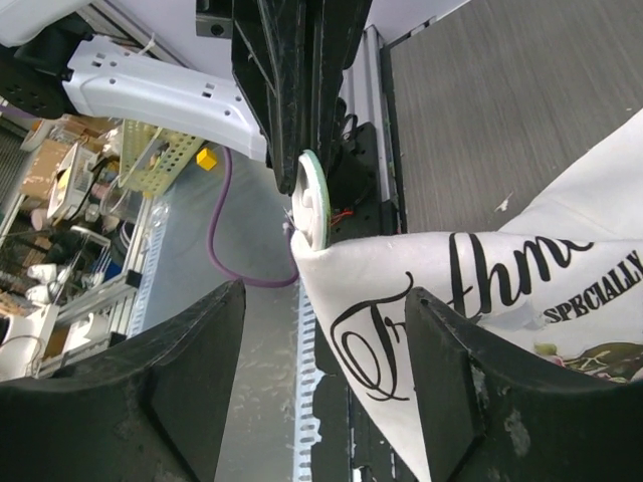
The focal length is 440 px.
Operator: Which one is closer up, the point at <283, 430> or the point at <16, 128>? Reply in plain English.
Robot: The point at <283, 430> is nearer.
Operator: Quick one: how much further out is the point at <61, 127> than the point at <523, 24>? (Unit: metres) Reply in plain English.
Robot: It's 2.72 metres farther away.
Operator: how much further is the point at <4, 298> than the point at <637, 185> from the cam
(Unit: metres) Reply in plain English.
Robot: Around 1.93 metres deeper.
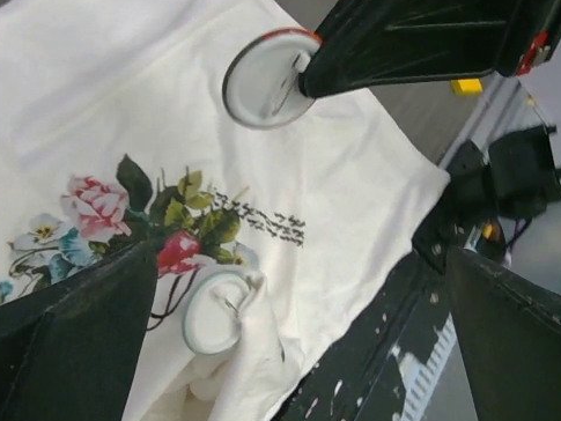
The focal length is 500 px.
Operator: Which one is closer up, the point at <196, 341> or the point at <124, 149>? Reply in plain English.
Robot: The point at <196, 341> is nearer.
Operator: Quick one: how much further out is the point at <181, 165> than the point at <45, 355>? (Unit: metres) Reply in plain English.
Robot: It's 0.35 metres farther away.
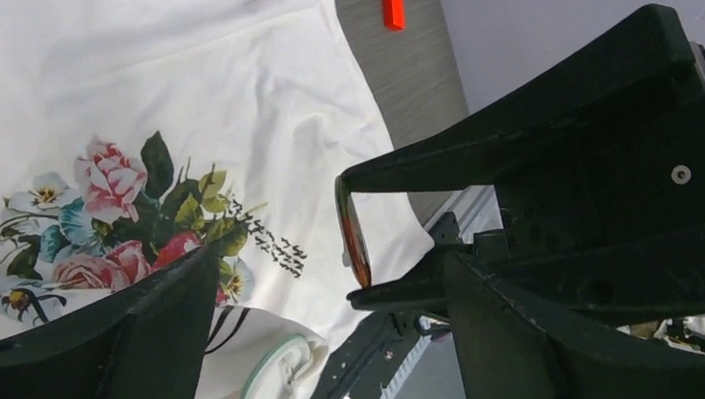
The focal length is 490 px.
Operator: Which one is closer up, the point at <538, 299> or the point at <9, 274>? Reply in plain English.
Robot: The point at <538, 299> is nearer.
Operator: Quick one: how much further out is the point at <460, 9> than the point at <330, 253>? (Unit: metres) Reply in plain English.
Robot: It's 0.26 metres farther away.
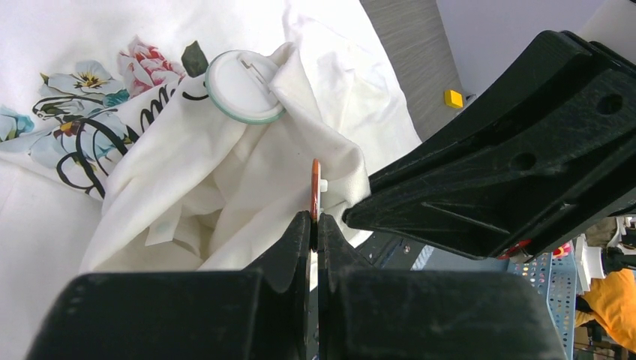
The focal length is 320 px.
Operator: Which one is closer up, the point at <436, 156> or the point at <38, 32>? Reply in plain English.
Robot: The point at <436, 156> is nearer.
